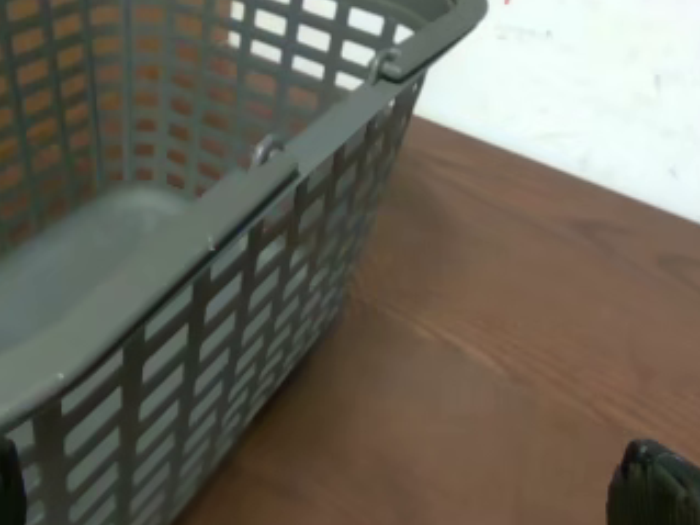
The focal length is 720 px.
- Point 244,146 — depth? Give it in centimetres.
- roughly 54.7 centimetres
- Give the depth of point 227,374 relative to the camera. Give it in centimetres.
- roughly 33.8 centimetres
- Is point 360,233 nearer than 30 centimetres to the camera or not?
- no
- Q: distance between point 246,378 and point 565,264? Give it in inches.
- roughly 16.3 inches
